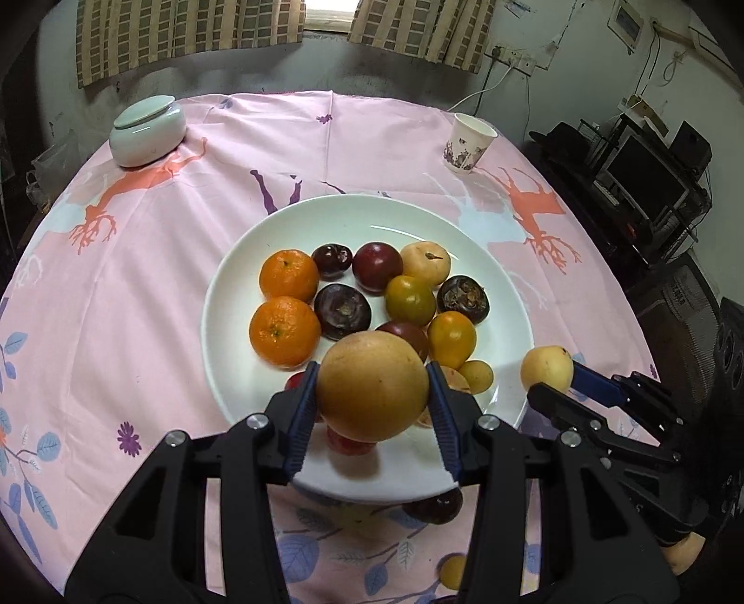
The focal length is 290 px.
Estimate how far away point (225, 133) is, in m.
0.355
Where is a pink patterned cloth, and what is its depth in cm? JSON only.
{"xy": [166, 229], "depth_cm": 23.7}
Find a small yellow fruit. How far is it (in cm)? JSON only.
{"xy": [546, 364], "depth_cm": 14.4}
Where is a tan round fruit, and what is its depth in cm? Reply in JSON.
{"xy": [373, 378], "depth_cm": 9.9}
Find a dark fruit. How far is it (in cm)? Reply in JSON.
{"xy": [378, 263], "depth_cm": 21.5}
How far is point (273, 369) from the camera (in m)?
0.186
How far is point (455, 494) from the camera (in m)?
0.142
